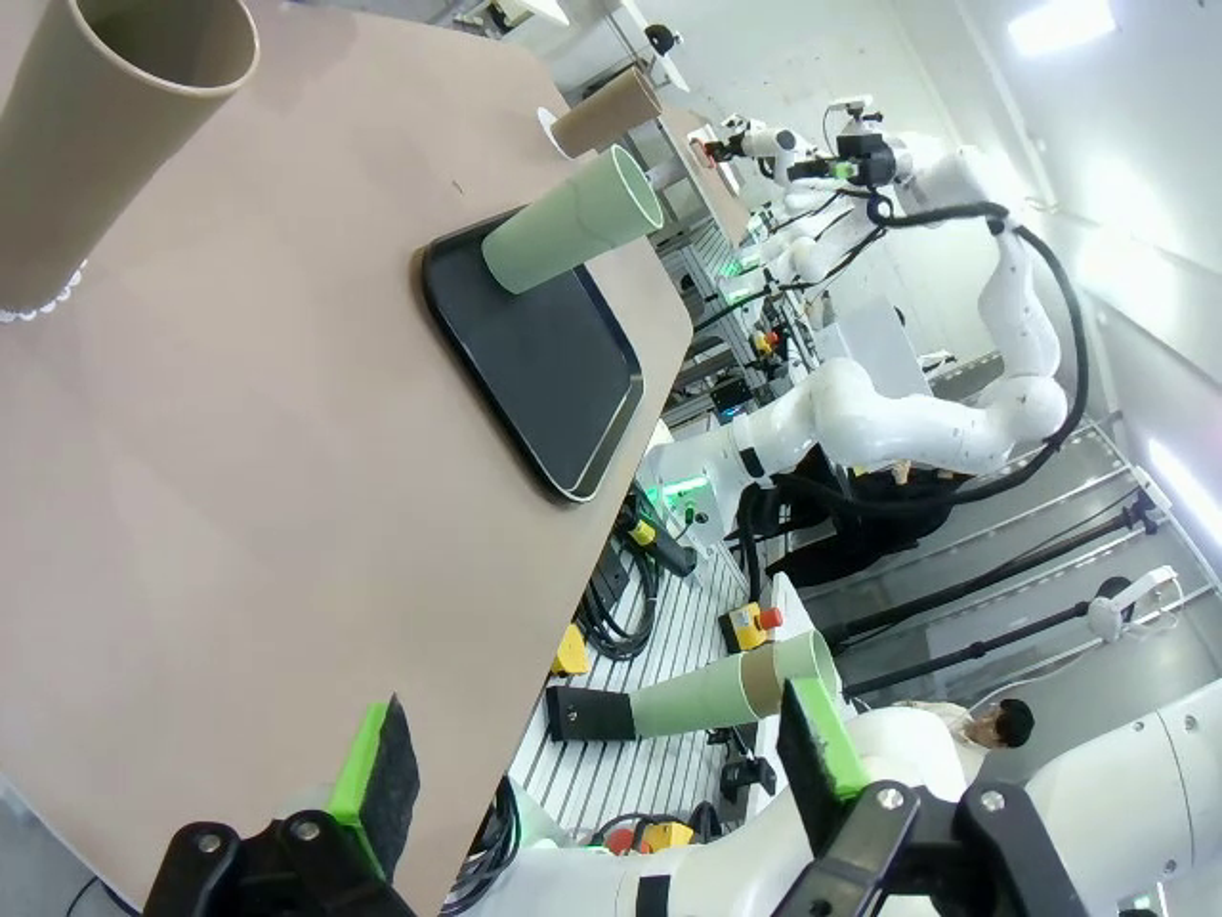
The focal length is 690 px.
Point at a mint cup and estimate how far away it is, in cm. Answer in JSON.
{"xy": [604, 205], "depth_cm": 55.5}
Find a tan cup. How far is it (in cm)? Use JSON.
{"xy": [625, 104], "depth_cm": 92.7}
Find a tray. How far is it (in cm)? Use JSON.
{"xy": [548, 354], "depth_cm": 67.5}
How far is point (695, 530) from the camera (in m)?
1.142
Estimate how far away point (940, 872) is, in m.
0.085
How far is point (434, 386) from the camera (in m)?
0.496
